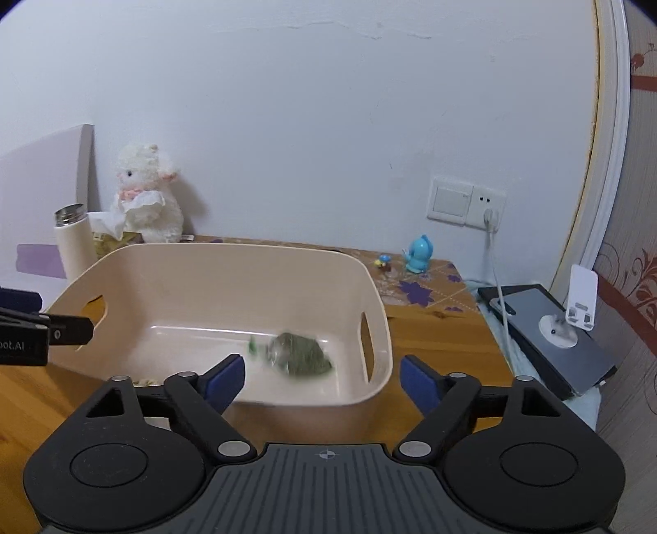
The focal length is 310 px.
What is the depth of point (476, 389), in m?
0.080
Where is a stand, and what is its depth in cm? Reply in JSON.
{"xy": [550, 333], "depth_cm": 46.5}
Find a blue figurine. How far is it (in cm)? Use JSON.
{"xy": [418, 254], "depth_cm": 53.8}
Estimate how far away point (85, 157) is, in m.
0.498
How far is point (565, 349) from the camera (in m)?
0.429
